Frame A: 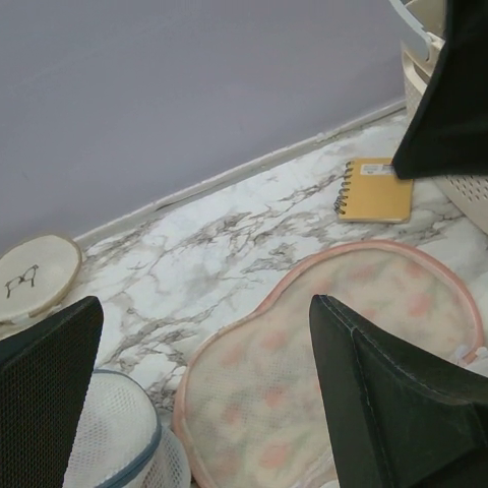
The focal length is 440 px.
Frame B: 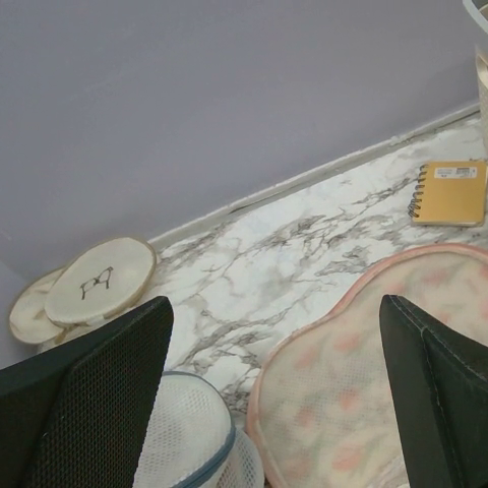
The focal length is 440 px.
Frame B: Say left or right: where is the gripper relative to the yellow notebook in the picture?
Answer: Left.
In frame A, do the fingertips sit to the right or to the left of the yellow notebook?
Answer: Left.
